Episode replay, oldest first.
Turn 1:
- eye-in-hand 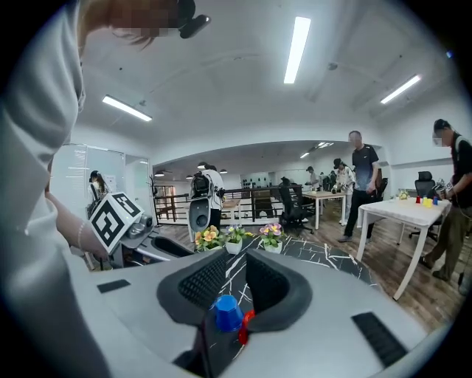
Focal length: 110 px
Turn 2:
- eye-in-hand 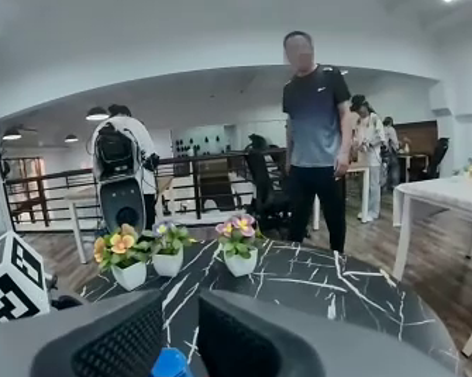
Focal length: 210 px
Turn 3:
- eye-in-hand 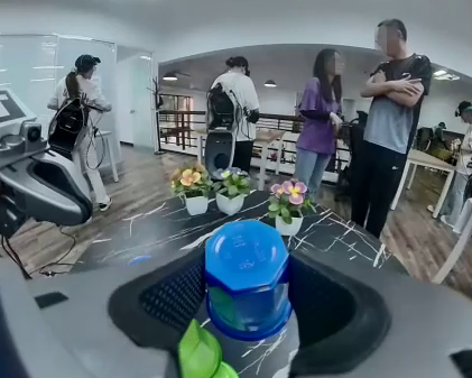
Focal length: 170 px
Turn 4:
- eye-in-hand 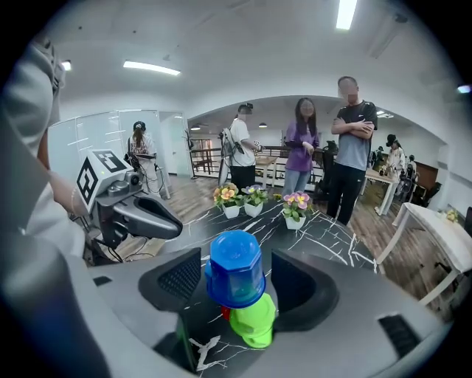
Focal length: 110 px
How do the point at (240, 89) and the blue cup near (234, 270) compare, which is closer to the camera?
The blue cup near (234, 270) is in front.
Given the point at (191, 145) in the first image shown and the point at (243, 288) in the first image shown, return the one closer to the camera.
The point at (243, 288) in the first image shown is the nearer one.
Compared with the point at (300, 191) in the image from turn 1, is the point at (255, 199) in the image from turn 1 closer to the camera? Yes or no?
no
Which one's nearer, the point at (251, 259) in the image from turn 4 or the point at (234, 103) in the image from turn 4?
Should be the point at (251, 259) in the image from turn 4.
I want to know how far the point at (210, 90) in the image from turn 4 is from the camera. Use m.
Its depth is about 2.37 metres.
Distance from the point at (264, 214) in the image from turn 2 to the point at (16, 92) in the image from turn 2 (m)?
They're about 3.96 metres apart.
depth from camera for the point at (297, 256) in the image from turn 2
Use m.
Maybe 0.61 metres.
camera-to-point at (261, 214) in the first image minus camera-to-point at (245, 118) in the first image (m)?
0.72 metres behind.
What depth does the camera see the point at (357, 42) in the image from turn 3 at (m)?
Maybe 1.43 metres.
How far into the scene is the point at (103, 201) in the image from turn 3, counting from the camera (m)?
Around 1.71 metres.
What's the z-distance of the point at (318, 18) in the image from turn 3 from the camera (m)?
That's 1.48 metres.
